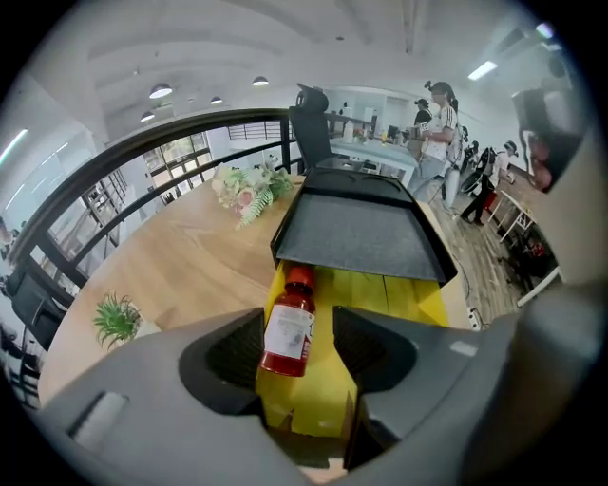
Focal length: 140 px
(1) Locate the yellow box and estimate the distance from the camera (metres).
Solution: (386, 296), 0.166 m
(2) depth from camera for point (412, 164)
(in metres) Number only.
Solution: 0.804
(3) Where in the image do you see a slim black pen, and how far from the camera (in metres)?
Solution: No slim black pen visible
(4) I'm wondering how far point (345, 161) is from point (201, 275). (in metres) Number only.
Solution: 1.146
